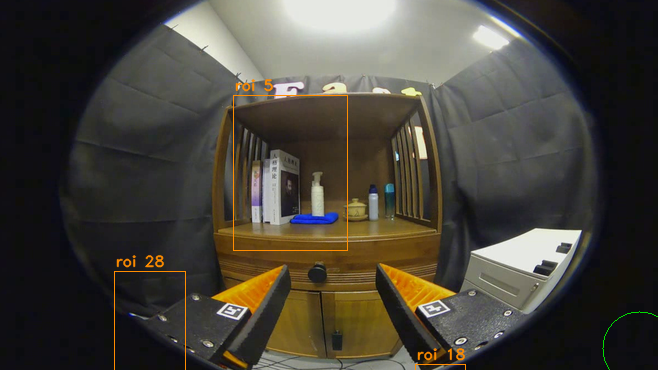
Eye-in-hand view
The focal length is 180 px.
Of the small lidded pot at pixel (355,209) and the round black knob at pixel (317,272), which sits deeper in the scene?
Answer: The small lidded pot.
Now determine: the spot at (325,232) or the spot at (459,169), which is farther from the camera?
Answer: The spot at (459,169).
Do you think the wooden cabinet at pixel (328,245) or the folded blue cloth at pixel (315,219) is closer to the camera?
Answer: The wooden cabinet.
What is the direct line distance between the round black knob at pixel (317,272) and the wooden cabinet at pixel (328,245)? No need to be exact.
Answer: 7cm.
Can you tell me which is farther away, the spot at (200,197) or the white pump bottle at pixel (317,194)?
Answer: The spot at (200,197).
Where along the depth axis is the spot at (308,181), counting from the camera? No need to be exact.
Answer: 74cm.
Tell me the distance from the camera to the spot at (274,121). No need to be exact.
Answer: 54cm.
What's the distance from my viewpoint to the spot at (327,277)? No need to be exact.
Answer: 34cm.
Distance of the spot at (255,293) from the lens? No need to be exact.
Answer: 9cm.
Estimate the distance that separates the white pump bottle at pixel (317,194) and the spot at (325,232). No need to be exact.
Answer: 22cm.
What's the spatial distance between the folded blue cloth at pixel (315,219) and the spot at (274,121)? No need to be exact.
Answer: 39cm.
